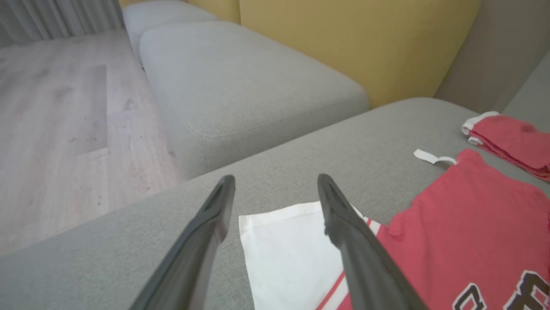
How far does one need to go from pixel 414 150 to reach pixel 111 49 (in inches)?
102.59

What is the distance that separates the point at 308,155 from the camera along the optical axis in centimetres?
34.2

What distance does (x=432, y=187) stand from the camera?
27.6cm

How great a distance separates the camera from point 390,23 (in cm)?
55.6

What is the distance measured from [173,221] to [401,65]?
0.69m

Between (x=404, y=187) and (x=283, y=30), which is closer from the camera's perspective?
(x=404, y=187)

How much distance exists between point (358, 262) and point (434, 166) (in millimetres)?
331

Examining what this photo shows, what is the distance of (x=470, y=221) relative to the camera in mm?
240

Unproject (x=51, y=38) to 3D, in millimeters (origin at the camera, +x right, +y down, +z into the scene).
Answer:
(-2569, -1435, 2234)

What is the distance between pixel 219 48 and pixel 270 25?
0.42m

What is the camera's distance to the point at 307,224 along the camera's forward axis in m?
0.23

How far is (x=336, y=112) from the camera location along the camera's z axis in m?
0.57

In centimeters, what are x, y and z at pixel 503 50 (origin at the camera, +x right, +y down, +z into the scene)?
(68.6, -34.0, 58.2)

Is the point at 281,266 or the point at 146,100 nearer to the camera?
the point at 281,266

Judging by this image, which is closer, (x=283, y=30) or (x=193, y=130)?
(x=193, y=130)

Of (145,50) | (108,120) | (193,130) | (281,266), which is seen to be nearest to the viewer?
(281,266)

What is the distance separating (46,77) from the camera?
1451 millimetres

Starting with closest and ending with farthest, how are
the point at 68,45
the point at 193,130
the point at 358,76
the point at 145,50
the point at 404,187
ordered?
the point at 404,187
the point at 193,130
the point at 358,76
the point at 145,50
the point at 68,45

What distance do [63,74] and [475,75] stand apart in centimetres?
242.2

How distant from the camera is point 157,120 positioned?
1.07 metres

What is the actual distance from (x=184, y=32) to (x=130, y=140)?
54.3 centimetres

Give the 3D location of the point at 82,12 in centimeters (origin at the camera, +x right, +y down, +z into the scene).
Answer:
(-222.0, -174.3, 226.5)

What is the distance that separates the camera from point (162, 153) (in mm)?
888
